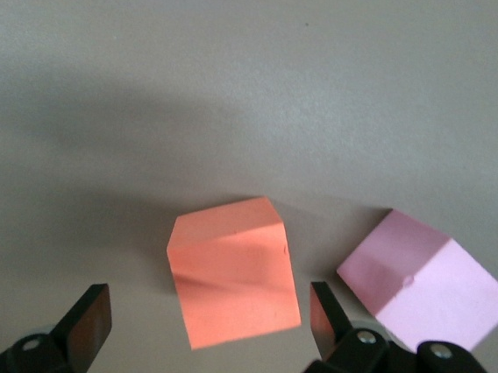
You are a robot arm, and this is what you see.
Question: If the orange block near <228, 254> and the purple block near <423, 287> exchange spots in this image, where does the orange block near <228, 254> sit relative to the purple block near <423, 287>, right or left? Return JSON.
Answer: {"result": "right"}

Question: If I push the purple block near <423, 287> from its right side, will it move toward the centre or away from the centre of the photo? Return JSON.
Answer: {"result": "toward the centre"}

